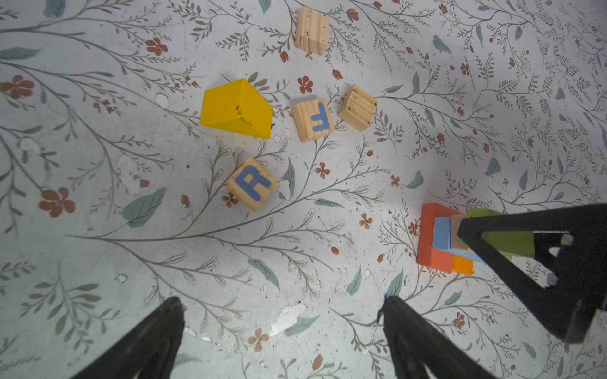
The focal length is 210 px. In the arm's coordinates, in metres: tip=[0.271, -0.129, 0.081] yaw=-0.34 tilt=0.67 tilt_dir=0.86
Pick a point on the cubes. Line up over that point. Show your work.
Cubes: at (312, 122)
Where the gripper would land: (255, 271)
Error right in the image ≈ 0.045 m
Error up in the image ≈ 0.118 m
Image right, in the arm's axes = (cos(yaw), sin(yaw)) = (cos(-0.34), sin(-0.34)) = (0.943, -0.333)
Image up, in the arm's axes = (-sin(yaw), cos(yaw)) = (0.333, 0.943)
Move = error right × image right + error up × image up = 0.045 × (0.943, -0.333) + 0.118 × (0.333, 0.943) = (0.082, 0.096) m
New position = tip + move = (0.271, -0.129) + (0.082, 0.096) = (0.353, -0.033) m
Distance to move = √(0.082² + 0.096²) = 0.126 m
Lined up before moving (within 0.02 m)? 0.126 ≥ 0.02, so no
